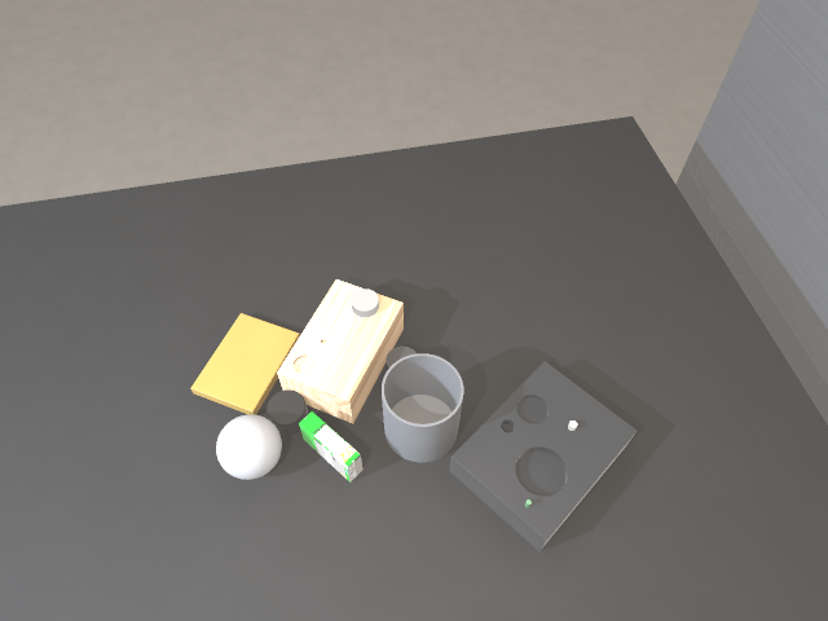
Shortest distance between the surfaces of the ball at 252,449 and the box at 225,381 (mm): 17 mm
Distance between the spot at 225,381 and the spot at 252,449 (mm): 107 mm
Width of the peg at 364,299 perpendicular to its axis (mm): 27 mm
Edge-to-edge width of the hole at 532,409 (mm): 29 mm
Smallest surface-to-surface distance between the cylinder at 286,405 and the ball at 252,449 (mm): 5 mm
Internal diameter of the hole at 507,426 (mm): 13 mm
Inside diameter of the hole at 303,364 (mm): 19 mm
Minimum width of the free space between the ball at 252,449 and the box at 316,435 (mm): 19 mm
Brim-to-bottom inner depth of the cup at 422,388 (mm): 73 mm
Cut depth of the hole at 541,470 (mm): 10 mm
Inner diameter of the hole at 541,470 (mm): 45 mm
